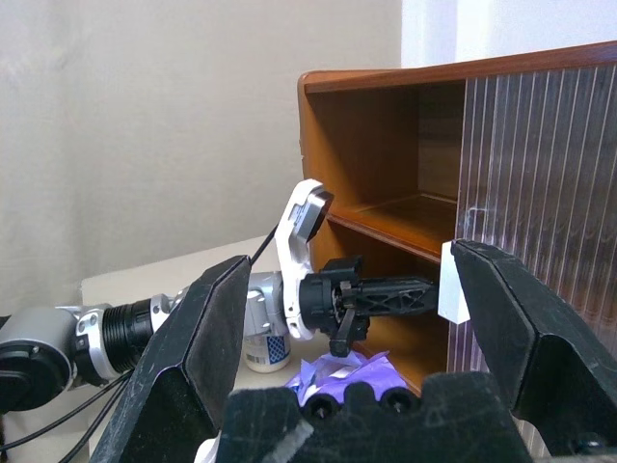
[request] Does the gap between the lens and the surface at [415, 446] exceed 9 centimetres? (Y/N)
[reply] N.
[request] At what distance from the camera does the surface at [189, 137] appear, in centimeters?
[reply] Approximately 69 centimetres.
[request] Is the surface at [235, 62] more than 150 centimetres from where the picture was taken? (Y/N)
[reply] N.
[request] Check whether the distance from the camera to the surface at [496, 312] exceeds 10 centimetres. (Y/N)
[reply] N.
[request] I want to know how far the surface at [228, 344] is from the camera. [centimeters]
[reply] Approximately 9 centimetres.
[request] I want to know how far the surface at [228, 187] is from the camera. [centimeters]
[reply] Approximately 75 centimetres.
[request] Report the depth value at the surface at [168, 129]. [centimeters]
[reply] Approximately 67 centimetres.
